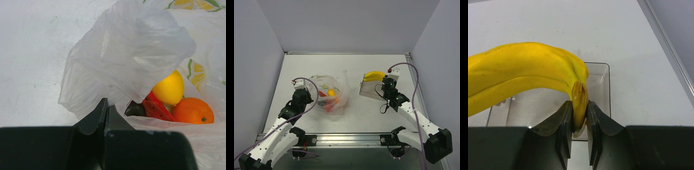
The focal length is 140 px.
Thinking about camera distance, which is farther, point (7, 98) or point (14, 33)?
point (14, 33)

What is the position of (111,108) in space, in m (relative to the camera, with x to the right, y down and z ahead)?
(-0.001, 0.018, 0.114)

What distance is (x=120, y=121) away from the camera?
3.42 inches

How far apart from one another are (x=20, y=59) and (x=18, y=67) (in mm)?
17

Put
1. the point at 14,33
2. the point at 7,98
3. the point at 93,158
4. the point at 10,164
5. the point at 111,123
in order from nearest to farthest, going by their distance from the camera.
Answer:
the point at 10,164 < the point at 93,158 < the point at 111,123 < the point at 7,98 < the point at 14,33

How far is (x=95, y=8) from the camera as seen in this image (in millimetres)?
332

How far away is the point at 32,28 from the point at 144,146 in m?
0.35

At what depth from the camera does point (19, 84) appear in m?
0.27

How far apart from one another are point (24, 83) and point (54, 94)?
6.3 centimetres

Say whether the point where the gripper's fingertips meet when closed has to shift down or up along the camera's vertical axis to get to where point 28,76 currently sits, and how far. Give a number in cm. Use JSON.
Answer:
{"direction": "up", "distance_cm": 3.8}

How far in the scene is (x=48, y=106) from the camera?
0.909ft

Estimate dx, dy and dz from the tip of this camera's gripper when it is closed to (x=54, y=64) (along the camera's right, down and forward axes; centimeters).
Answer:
(-11.7, -6.3, 14.3)

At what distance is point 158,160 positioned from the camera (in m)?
0.03

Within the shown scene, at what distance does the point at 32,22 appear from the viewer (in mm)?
300

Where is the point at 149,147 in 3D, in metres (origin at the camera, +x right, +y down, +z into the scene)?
(0.008, 0.013, 0.030)

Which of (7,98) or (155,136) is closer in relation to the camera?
(155,136)

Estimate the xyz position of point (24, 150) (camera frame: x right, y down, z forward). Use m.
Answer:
(-0.019, 0.014, 0.030)

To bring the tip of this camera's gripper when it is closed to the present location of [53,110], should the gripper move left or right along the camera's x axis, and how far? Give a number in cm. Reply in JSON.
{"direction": "left", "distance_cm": 11.3}

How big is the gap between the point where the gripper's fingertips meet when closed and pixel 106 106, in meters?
0.03

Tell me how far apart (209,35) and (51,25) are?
1.363 feet

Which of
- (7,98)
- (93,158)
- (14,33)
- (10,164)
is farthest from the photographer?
(14,33)

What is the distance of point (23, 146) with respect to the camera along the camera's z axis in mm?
30

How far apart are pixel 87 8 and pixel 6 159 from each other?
1.189 feet

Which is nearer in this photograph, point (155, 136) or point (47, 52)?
point (155, 136)

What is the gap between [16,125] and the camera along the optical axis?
26.1cm

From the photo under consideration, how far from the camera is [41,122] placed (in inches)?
10.62

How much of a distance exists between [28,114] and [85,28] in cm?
22.0
